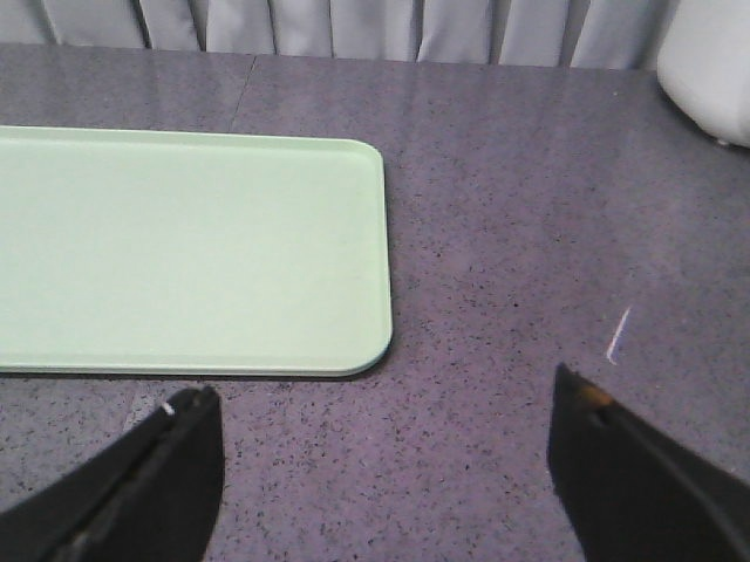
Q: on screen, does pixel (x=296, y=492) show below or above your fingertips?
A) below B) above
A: A) below
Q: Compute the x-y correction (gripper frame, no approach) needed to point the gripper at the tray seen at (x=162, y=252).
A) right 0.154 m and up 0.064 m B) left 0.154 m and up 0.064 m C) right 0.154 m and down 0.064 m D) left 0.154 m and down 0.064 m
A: D) left 0.154 m and down 0.064 m
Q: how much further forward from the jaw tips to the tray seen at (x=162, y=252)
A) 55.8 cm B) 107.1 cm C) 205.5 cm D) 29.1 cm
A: D) 29.1 cm
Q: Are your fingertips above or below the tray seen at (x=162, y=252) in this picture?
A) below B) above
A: A) below
